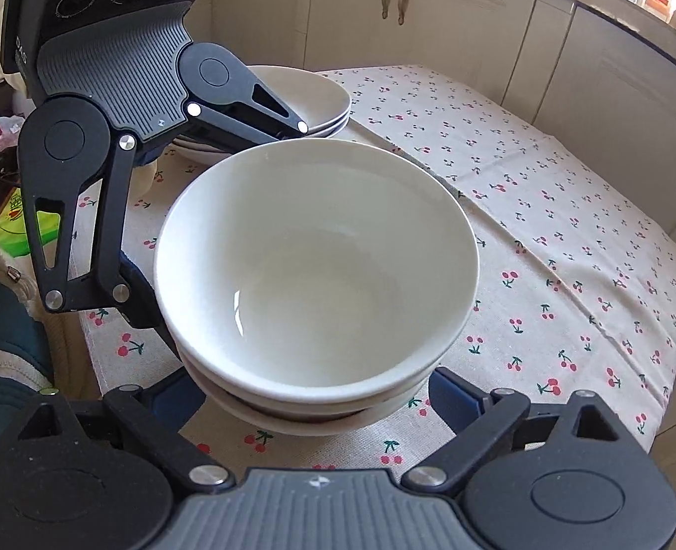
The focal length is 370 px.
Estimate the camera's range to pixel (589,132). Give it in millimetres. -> 583 millimetres
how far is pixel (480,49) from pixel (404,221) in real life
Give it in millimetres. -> 798 millimetres
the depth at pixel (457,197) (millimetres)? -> 304 millimetres
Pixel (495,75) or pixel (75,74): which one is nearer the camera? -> pixel (75,74)
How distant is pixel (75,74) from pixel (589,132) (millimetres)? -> 807 millimetres
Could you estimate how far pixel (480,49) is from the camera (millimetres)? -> 689 millimetres
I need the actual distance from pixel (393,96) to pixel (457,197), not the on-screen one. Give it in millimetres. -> 231 millimetres
